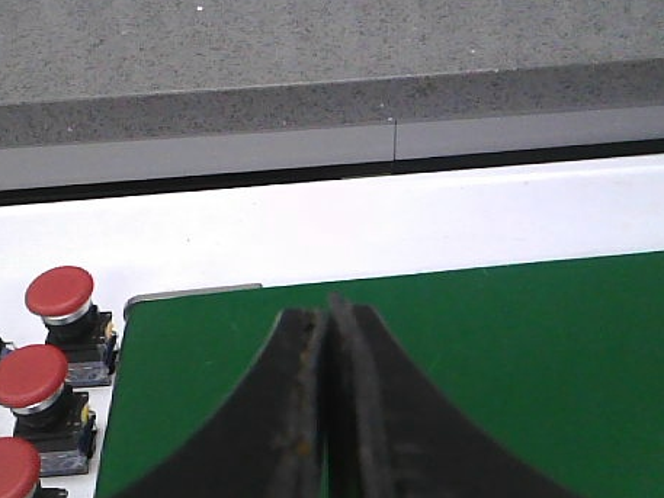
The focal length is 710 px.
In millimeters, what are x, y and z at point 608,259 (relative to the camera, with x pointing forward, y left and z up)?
(418, -159, -5)

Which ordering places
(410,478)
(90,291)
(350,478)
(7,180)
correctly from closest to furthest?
(410,478) → (350,478) → (90,291) → (7,180)

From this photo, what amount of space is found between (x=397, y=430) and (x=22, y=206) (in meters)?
0.580

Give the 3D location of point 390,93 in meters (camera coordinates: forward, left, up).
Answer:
(0.545, -0.045, 0.120)

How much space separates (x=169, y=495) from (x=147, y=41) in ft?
1.923

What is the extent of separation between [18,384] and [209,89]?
0.859ft

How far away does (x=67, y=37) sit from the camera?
2.001 feet

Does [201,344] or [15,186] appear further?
[15,186]

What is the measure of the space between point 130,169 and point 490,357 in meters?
0.352

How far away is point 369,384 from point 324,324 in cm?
2.5

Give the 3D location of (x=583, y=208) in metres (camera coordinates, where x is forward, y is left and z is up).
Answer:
(0.558, -0.195, 0.032)

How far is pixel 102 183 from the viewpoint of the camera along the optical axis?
0.599 m

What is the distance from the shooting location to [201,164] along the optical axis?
1.938 ft

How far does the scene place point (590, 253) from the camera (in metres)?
0.522

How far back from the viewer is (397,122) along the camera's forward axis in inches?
22.46

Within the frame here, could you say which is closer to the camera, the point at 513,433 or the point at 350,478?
the point at 350,478

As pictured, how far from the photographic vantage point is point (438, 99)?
21.73 inches

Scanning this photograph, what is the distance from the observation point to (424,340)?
0.381 meters

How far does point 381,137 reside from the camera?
58.1 cm

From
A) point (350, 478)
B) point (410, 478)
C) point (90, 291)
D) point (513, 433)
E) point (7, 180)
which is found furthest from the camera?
point (7, 180)

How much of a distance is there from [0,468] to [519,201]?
1.329ft

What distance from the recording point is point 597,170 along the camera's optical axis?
1.940ft

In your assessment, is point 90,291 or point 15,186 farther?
point 15,186
